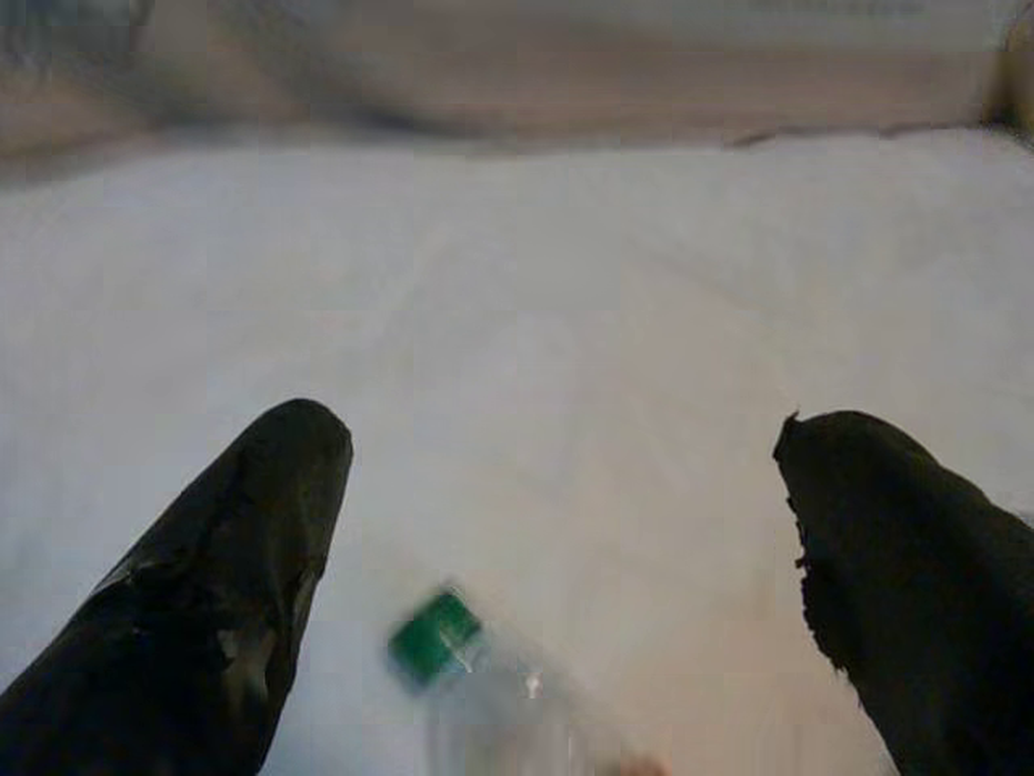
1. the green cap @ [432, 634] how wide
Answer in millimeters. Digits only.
30
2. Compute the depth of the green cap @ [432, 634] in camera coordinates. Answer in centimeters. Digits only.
23.6
